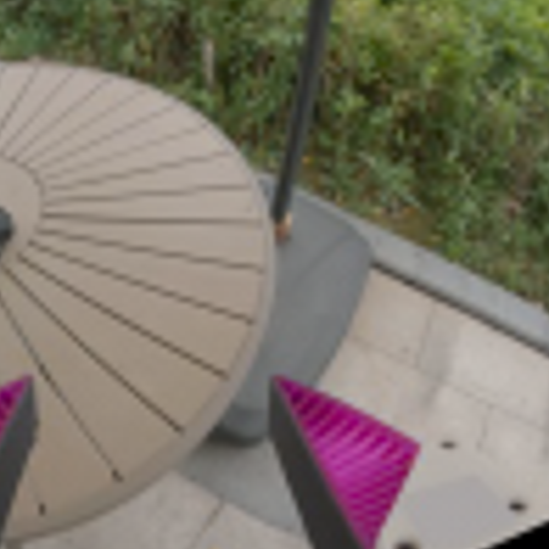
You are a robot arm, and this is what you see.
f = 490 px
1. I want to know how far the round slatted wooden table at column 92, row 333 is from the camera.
~18.7 inches.
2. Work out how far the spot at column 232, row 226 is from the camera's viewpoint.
~24.1 inches.
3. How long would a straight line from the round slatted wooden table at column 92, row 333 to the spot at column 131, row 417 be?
~4.0 inches.
